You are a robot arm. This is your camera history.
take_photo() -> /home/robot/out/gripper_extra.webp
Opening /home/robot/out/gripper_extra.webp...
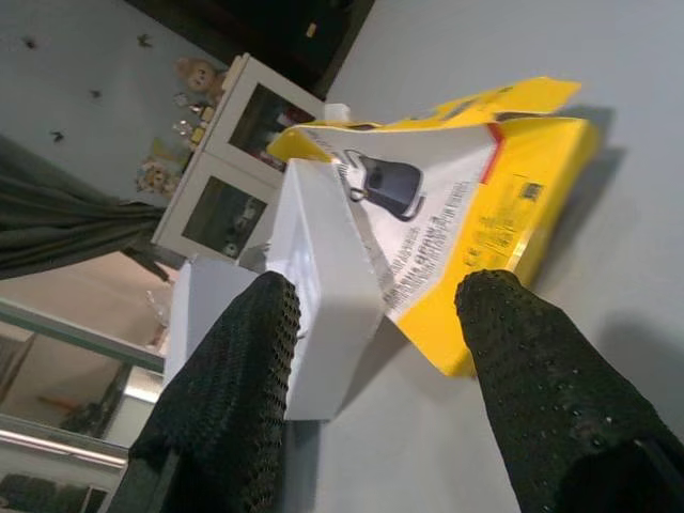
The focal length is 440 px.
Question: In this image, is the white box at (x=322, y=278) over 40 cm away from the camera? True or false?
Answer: False

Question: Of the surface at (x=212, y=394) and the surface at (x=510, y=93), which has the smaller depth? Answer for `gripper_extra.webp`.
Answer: The surface at (x=212, y=394)

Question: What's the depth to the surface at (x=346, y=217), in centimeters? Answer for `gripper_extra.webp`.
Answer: About 25.1 cm

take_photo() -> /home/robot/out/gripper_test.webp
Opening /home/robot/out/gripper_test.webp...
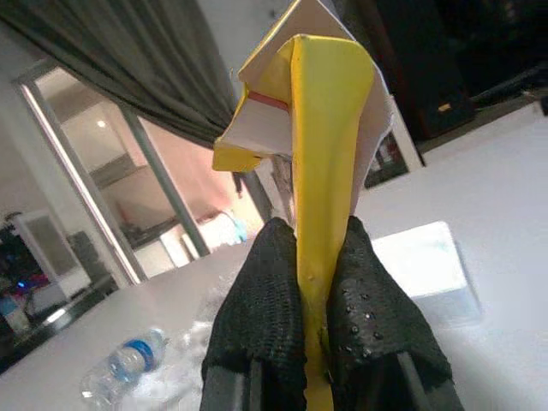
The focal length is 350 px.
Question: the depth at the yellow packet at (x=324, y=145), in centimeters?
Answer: About 6.9 cm

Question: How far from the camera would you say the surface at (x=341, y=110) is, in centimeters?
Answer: About 7.0 cm

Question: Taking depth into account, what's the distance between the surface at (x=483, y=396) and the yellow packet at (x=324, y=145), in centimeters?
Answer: About 21.9 cm

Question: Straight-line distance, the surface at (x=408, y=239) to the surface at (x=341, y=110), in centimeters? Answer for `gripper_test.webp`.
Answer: About 32.5 cm

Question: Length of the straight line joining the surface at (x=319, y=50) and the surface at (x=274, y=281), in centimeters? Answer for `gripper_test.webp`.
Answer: About 4.6 cm

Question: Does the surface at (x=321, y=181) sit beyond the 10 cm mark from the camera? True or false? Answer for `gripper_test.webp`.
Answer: False

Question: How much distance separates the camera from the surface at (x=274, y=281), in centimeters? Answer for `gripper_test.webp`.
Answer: About 6.5 cm

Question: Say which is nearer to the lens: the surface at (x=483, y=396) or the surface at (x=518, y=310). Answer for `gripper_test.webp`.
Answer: The surface at (x=483, y=396)

